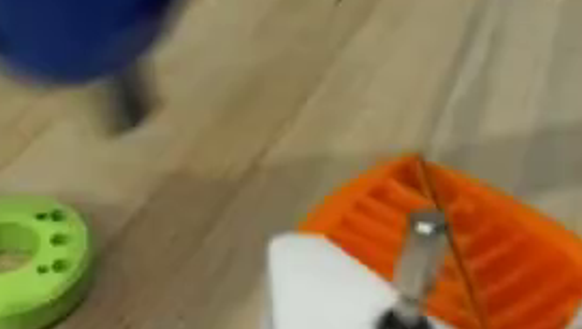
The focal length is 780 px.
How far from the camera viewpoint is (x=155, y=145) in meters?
0.489

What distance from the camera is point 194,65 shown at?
57.4 cm

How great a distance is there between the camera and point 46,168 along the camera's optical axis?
0.461m

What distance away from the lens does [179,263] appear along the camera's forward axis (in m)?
0.406

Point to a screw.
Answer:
[415,254]

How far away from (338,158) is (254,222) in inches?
3.25

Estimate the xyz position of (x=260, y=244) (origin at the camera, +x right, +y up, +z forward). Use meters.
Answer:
(-0.017, -0.042, 0.422)

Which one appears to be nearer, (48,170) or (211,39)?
(48,170)

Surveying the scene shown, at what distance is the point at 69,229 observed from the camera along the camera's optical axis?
0.390 meters

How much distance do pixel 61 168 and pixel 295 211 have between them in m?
0.143

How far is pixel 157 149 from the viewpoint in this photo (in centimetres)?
48.5

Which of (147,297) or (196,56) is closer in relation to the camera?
(147,297)

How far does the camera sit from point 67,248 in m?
0.379

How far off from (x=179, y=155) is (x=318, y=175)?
3.43 inches

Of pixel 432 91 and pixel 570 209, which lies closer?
pixel 570 209

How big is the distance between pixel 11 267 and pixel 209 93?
20.4 centimetres

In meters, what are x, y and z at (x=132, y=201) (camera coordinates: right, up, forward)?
(-0.091, -0.021, 0.443)

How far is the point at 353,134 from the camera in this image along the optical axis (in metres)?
0.513
